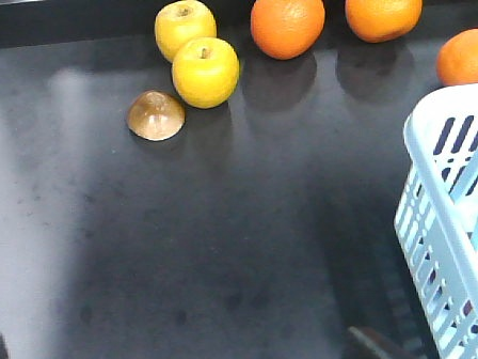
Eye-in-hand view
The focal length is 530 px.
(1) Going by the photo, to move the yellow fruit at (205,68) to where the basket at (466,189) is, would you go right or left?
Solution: Right.
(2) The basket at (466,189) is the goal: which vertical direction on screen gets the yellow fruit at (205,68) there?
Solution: Down.
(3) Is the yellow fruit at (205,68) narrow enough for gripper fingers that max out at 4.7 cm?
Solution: Nope.
